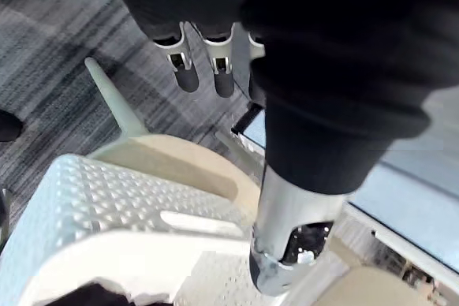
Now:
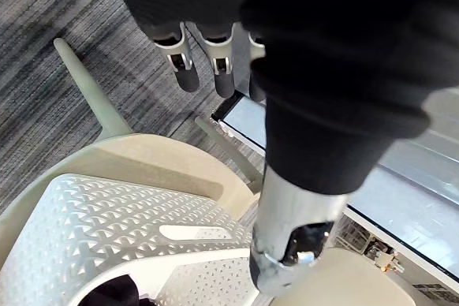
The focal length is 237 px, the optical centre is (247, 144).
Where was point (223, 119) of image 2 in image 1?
[243, 132]
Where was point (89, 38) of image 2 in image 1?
[117, 57]
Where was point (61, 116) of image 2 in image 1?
[90, 130]
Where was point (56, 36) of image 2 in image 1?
[87, 56]
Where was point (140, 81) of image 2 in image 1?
[164, 96]
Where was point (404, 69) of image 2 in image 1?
on the gripper
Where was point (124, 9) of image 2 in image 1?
hidden
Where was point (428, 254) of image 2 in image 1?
out of view
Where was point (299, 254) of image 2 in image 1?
on the gripper
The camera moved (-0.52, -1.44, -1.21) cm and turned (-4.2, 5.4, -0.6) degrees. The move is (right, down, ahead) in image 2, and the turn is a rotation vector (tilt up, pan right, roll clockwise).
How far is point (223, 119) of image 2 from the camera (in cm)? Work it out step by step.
Same point in image 1: (243, 132)
Lens distortion: small
Without the rotation = (243, 132) rotated by (4.2, -5.4, 0.6) degrees = (221, 114)
Shift in y = 114 - 119 = -5 px, too small to triangulate
Depth: about 82.0 cm
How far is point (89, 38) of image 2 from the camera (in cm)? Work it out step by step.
Same point in image 1: (117, 57)
Lens distortion: small
Without the rotation = (117, 57) rotated by (4.2, -5.4, 0.6) degrees = (83, 29)
Shift in y = 29 - 38 = -9 px, too small to triangulate
Depth: about 51.9 cm
